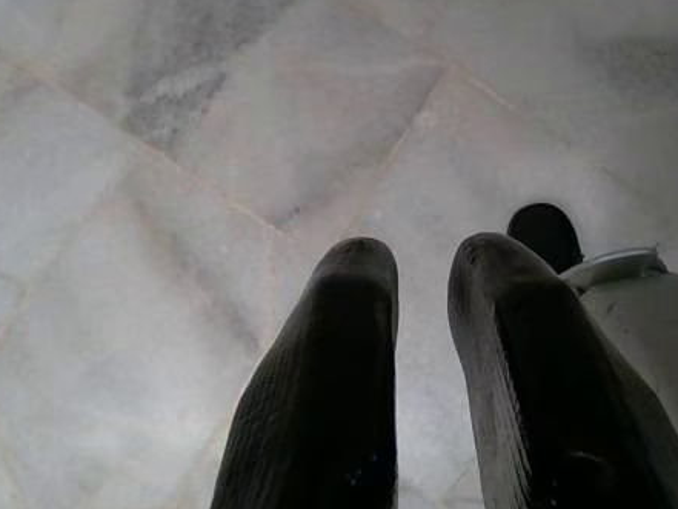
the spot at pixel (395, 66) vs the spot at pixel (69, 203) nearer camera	The spot at pixel (395, 66)
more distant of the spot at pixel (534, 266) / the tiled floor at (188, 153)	The tiled floor at (188, 153)
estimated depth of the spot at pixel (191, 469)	754 millimeters
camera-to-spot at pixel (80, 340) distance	776 millimeters
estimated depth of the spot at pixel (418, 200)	655 millimeters
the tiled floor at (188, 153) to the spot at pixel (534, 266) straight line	677 millimeters
